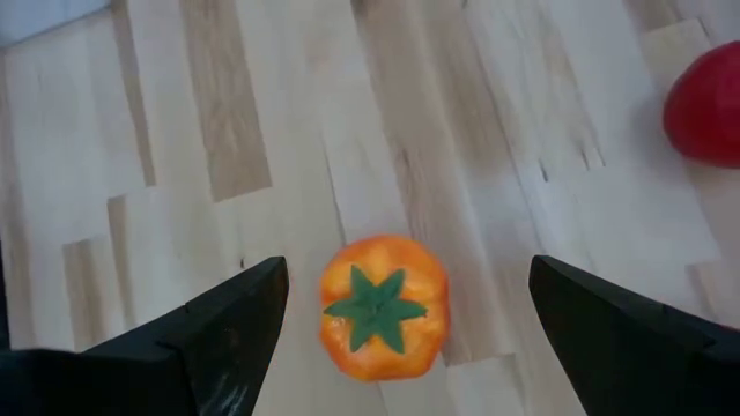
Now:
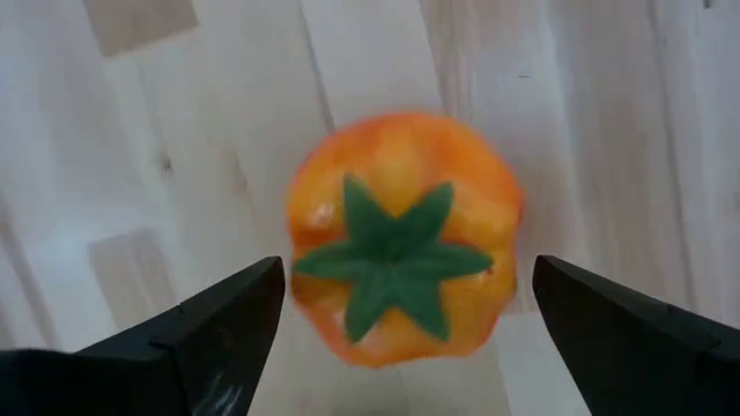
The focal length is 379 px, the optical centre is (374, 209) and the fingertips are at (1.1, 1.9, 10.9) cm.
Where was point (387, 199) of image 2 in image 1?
[372, 277]
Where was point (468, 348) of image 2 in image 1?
[419, 366]
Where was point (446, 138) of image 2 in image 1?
[403, 247]
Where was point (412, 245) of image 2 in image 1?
[384, 300]
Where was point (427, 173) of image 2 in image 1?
[393, 264]
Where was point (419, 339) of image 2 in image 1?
[389, 356]
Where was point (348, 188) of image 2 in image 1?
[353, 272]
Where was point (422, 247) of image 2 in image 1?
[390, 301]
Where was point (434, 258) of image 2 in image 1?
[395, 307]
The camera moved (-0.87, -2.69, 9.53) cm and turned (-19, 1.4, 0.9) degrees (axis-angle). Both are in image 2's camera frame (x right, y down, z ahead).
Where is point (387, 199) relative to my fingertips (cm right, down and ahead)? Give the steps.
Same point in image 1: (372, 277)
Lens distortion: small
Corrected for the turn = (372, 277) rotated by (19, -1.4, -0.9) degrees = (363, 150)
Parallax in y = 150 − 199 = -49 px
Pixels from centre = 150 − 209 = -59 px
Depth = (focal length × move down − pixels from centre × move ahead) / parallax = (379 × (-2.69) − (-59) × 9.53) / (-49) = (-1019.51 − (-562.27)) / (-49) = -457.24 / (-49) = 9.3 cm
Right of the camera = (x − centre x) × depth / focal length = (387 − 374) × 9.3 / 379 = 0.3 cm
Down from the camera = (y − centre y) × depth / focal length = (199 − 209) × 9.3 / 379 = -0.2 cm
Offset = (right, down, depth) − fingertips = (0.3, -0.2, 9.3) − (1.1, 1.9, 10.9) = (-0.8, -2.1, -1.6) cm
Between the fingers? no
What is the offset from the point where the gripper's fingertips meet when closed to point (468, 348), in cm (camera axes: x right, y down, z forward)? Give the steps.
Same point in image 1: (419, 366)
Lens distortion: small
Corrected for the turn = (419, 366) rotated by (19, -1.4, -0.9) degrees = (408, 231)
Parallax in y = 231 − 348 = -117 px
Pixels from centre = 231 − 209 = 22 px
Depth = (focal length × move down − pixels from centre × move ahead) / parallax = (379 × (-2.69) − 22 × 9.53) / (-117) = (-1019.51 − 209.66) / (-117) = -1229.17 / (-117) = 10.5 cm
Right of the camera = (x − centre x) × depth / focal length = (468 − 374) × 10.5 / 379 = 2.6 cm
Down from the camera = (y − centre y) × depth / focal length = (348 − 209) × 10.5 / 379 = 3.9 cm
Offset = (right, down, depth) − fingertips = (2.6, 3.9, 10.5) − (1.1, 1.9, 10.9) = (1.5, 2.0, -0.4) cm
Between the fingers? maybe
